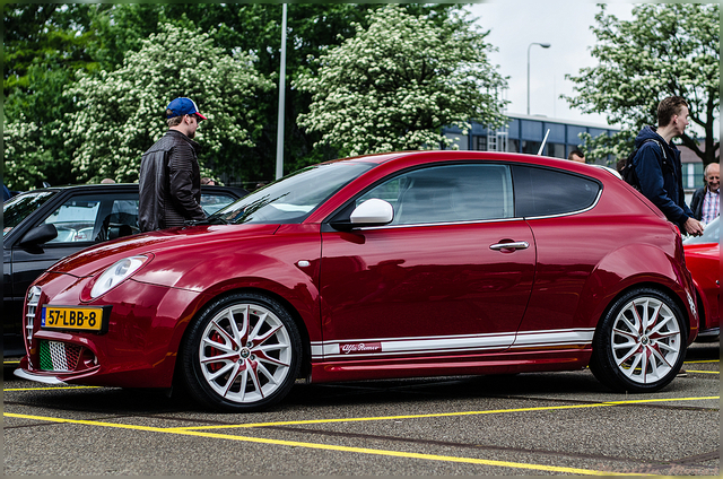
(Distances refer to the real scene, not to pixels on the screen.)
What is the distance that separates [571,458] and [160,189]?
3.91 meters

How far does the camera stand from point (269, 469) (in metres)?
4.02

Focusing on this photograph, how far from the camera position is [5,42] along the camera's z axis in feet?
14.2

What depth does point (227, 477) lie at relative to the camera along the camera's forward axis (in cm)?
388

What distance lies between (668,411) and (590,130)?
53.6 meters

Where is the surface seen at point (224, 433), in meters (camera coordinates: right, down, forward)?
(-0.71, 1.00, 4.79)

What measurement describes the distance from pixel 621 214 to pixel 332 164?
2.03 meters

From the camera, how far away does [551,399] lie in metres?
6.04

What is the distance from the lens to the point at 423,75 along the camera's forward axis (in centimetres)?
3500

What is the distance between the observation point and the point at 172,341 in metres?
5.19

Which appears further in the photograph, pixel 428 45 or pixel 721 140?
pixel 428 45

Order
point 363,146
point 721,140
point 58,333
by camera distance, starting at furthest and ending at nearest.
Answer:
1. point 363,146
2. point 58,333
3. point 721,140

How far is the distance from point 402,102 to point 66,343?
29196 millimetres

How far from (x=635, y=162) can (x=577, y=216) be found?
5.60 ft

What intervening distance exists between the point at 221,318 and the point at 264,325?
0.26 metres

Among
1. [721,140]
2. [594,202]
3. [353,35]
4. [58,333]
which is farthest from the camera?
[353,35]

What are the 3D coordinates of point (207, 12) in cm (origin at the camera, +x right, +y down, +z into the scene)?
(-699, -1027, 4203)

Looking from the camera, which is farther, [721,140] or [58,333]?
[58,333]

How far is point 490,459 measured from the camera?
4254mm

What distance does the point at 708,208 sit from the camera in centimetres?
1009

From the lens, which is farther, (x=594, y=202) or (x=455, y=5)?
(x=455, y=5)

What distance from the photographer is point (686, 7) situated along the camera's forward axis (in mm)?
35344

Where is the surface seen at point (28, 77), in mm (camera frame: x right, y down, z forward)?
(-15765, -7682, 43938)
